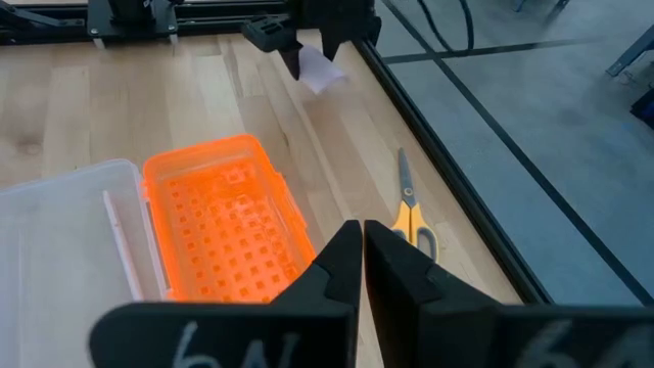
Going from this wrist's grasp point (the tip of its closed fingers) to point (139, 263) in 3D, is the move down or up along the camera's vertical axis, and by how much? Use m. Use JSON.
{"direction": "down", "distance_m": 0.061}

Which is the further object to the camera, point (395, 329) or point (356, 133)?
point (356, 133)

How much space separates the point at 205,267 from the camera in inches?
13.36

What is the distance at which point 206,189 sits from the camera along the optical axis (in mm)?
392

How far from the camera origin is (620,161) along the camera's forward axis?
208.9 centimetres

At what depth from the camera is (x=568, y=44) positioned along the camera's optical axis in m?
2.909

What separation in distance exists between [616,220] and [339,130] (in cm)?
205.9

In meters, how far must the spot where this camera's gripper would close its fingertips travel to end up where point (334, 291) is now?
0.046

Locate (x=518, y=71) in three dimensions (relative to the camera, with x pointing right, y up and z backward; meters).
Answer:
(1.483, 0.873, -2.521)

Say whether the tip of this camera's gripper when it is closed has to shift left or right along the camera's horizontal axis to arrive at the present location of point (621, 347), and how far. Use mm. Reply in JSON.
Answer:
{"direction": "right", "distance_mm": 21}

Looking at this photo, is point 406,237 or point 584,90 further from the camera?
point 584,90

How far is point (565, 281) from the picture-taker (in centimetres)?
151.8

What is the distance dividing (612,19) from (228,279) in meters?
4.668

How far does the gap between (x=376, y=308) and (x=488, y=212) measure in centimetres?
39.9

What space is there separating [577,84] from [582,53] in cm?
54.8

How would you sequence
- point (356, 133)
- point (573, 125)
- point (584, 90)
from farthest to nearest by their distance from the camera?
point (584, 90) → point (573, 125) → point (356, 133)

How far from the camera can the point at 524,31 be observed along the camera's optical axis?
2924 millimetres

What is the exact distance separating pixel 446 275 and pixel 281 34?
0.385m

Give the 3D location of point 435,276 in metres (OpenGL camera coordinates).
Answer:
(0.023, -0.020, -0.070)

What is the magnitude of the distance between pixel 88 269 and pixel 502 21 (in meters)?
3.569

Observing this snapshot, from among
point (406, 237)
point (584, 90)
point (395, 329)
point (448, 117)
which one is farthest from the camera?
point (584, 90)

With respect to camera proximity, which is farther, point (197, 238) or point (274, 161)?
point (274, 161)

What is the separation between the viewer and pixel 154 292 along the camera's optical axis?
31.6 centimetres

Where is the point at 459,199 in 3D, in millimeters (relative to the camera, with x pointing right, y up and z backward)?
(182, -21, -450)

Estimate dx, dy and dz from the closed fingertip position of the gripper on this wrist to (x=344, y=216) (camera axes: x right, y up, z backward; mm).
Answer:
(13, -21, -300)

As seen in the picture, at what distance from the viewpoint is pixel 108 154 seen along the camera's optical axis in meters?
0.403

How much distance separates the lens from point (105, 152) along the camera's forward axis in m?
0.404
